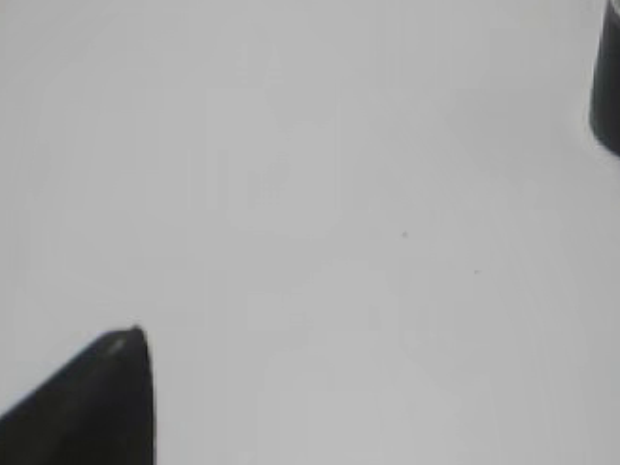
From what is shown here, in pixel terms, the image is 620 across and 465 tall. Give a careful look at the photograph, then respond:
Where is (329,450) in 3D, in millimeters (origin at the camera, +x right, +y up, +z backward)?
(8, -80, -353)

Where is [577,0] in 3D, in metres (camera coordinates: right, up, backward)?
(0.148, 0.128, -0.497)

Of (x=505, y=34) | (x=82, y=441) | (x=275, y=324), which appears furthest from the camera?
(x=505, y=34)

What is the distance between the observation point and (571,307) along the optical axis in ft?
1.243

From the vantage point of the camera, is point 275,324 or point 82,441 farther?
point 275,324

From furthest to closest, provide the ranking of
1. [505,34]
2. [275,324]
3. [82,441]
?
[505,34], [275,324], [82,441]

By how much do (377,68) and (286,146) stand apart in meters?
0.069

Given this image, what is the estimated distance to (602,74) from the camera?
40.5 centimetres

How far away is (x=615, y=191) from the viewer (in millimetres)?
413

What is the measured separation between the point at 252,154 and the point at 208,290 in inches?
3.10

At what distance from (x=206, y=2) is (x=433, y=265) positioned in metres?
0.222

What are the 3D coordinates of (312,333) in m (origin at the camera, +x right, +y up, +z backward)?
(0.001, -0.041, -0.384)

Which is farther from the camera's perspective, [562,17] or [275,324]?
[562,17]

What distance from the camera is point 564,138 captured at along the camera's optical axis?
435 mm

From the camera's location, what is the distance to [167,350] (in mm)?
386

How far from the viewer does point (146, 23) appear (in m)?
0.516

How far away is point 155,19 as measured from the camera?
0.517m

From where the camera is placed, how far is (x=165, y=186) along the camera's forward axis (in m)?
0.440

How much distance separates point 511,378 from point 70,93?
269mm

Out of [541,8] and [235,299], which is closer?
[235,299]

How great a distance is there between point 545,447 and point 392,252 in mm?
105

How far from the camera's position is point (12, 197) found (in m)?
0.445

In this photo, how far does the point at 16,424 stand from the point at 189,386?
28.3cm
